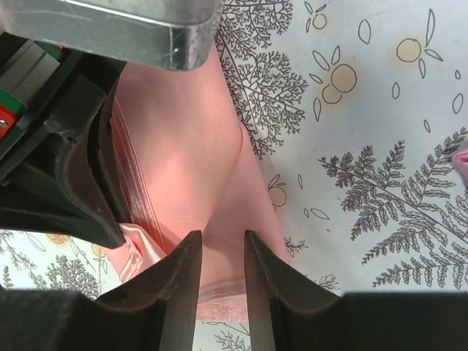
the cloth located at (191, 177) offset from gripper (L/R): Left by 1.7 cm
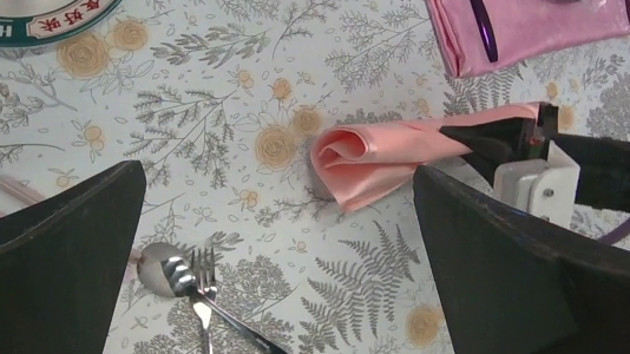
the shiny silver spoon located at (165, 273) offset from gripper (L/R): Left by 9.3 cm
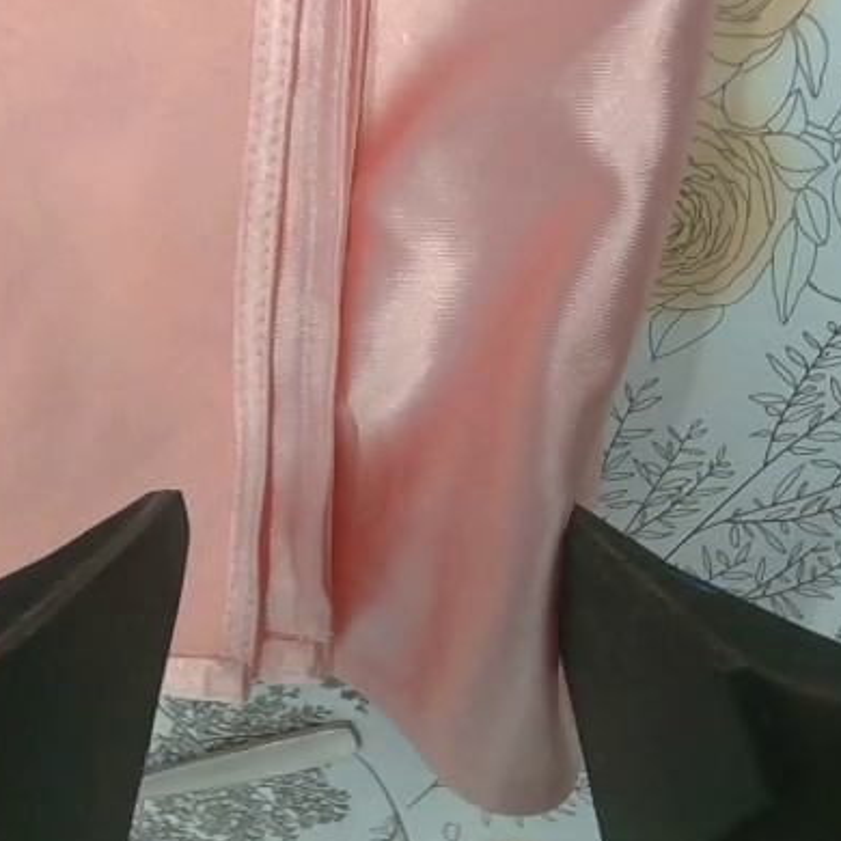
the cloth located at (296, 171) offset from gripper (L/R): Left by 1.2 cm
